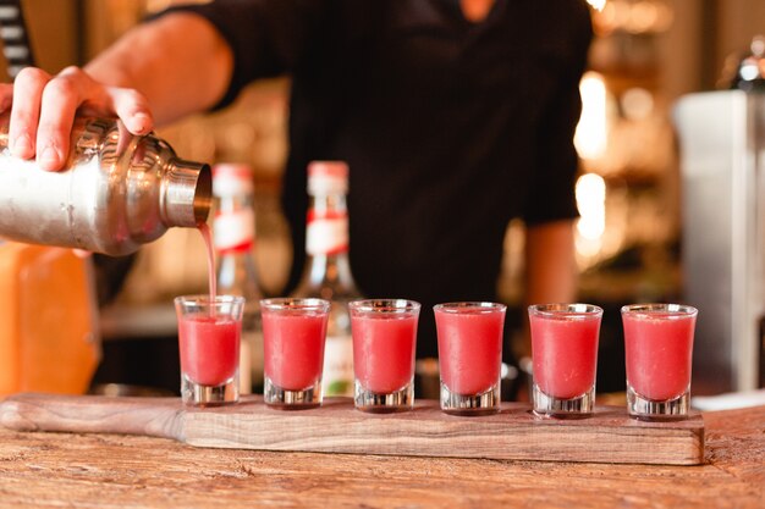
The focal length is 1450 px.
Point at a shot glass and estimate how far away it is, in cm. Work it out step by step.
Pixel: (563, 358)
Edge pixels: (562, 416), (565, 304)
Span in pixels = sqrt((565 - 562)**2 + (416 - 304)**2) = 112 px
True span ~ 7.7 cm
Depth = focal length * true span / span in pixels = 1450 * 7.7 / 112 = 99.7 cm
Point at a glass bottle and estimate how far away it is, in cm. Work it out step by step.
Pixel: (331, 269)
Edge pixels: (324, 161), (339, 393)
Span in pixels = sqrt((339 - 324)**2 + (393 - 161)**2) = 232 px
True span ~ 19.1 cm
Depth = focal length * true span / span in pixels = 1450 * 19.1 / 232 = 119.4 cm
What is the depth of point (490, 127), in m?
1.525
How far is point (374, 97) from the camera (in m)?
1.509
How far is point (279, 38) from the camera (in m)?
1.354
